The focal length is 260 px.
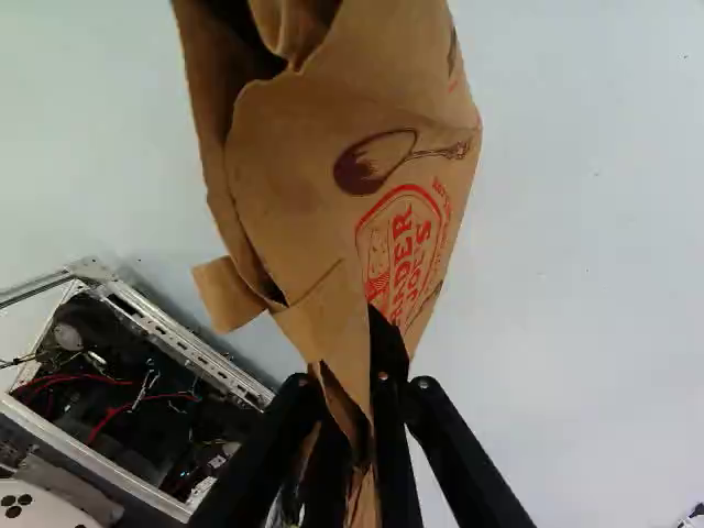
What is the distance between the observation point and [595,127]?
44.9cm

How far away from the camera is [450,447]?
0.320 feet

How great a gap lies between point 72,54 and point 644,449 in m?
1.64

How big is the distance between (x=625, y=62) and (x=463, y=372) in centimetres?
66.4

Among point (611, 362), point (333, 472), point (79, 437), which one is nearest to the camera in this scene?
point (333, 472)

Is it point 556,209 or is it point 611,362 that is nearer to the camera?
point 556,209

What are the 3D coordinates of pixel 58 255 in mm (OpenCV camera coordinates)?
(-651, -41, 552)

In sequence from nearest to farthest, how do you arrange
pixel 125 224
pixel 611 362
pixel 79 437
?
pixel 79 437 < pixel 125 224 < pixel 611 362

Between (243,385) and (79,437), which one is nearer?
(79,437)

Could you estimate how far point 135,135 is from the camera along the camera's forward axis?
1.537 ft

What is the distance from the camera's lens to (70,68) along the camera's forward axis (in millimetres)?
428

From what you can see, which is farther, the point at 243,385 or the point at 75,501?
the point at 243,385

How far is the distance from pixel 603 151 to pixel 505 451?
0.78 meters

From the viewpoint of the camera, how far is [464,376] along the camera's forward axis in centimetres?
65.0

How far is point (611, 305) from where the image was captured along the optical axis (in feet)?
1.87

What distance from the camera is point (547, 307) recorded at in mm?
577

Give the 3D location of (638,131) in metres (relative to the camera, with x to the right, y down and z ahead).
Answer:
(0.495, -0.255, 0.449)

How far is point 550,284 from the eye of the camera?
21.93 inches

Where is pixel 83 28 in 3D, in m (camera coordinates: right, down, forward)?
(-0.460, -0.410, 0.406)

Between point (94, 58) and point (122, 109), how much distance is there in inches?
3.40

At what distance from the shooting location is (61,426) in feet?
1.25

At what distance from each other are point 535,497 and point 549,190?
955 millimetres

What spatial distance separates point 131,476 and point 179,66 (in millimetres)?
623
